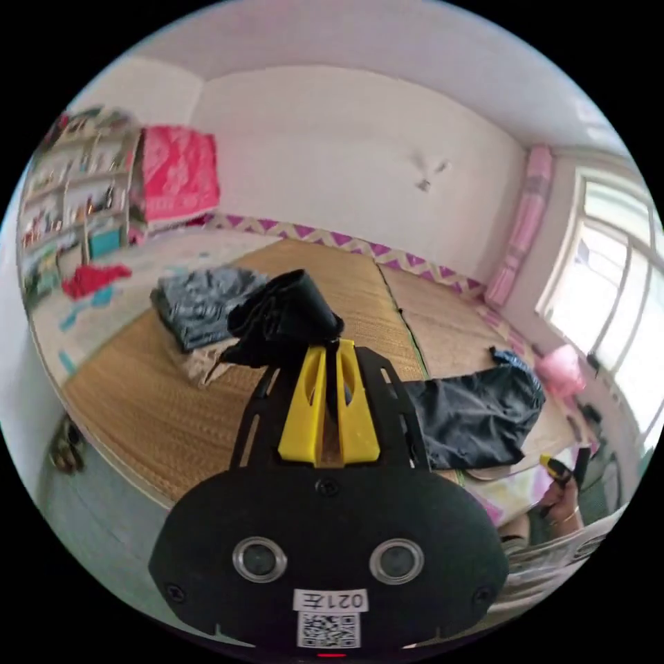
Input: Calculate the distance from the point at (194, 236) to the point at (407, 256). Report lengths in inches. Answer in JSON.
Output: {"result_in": 108.7}
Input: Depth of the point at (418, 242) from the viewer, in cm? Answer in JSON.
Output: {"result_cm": 228.3}
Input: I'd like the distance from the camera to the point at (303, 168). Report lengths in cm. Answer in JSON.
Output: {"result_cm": 186.0}
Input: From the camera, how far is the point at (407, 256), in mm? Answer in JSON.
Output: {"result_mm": 2406}
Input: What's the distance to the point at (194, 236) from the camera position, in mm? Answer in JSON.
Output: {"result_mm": 1835}
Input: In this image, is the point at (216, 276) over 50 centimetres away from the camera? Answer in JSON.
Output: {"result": true}
